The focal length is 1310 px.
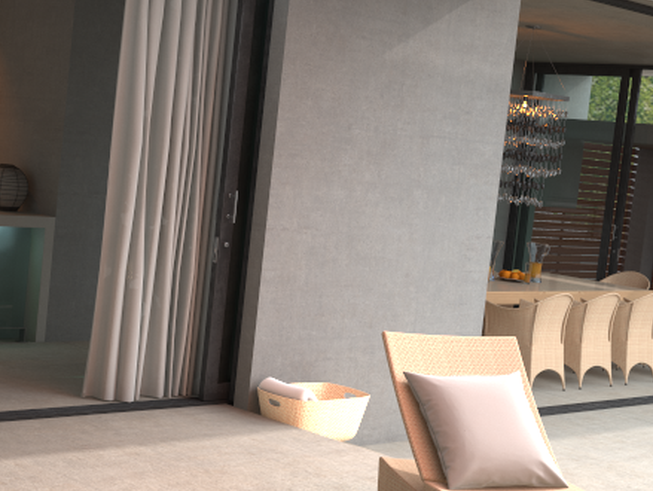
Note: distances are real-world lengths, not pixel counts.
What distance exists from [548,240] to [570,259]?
41 cm

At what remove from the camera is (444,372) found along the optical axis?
583cm

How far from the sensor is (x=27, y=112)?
9.49 meters

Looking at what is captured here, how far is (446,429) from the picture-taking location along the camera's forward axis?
5.49 meters

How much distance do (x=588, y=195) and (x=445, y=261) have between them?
323 inches

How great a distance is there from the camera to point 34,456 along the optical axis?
6.18 m

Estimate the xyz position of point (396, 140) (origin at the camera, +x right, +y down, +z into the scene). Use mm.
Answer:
(440, -669, 8454)

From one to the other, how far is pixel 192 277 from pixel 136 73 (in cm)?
127

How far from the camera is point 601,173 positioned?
54.6 ft

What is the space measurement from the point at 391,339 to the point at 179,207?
7.66 feet

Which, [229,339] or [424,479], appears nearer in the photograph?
[424,479]

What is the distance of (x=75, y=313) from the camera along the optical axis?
9.45 metres

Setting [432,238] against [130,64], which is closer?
[130,64]

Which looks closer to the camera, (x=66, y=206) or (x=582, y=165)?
(x=66, y=206)

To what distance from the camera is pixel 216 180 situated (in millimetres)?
7897

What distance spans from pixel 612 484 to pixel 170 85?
3.69 metres

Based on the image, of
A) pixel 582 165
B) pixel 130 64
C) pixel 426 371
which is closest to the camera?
pixel 426 371

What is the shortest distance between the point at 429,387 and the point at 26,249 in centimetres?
451

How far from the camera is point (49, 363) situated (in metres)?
8.47

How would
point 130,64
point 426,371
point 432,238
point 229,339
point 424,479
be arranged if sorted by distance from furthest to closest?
point 432,238
point 229,339
point 130,64
point 426,371
point 424,479

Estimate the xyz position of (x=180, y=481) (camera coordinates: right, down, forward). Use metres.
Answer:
(-0.68, 1.09, 6.05)

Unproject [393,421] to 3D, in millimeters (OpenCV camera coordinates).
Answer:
(439, 1170, 8795)

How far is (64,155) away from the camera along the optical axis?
30.2ft
